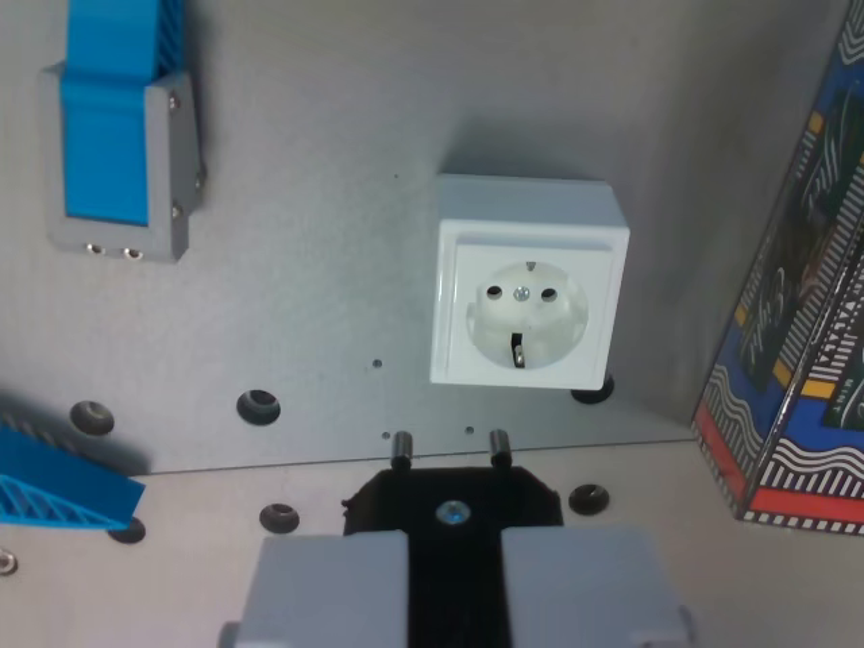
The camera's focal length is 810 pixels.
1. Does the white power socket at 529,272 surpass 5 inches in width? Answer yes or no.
No.
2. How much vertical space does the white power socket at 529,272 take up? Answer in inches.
Roughly 2.0 inches.
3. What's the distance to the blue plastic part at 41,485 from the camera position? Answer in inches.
Roughly 12.8 inches.
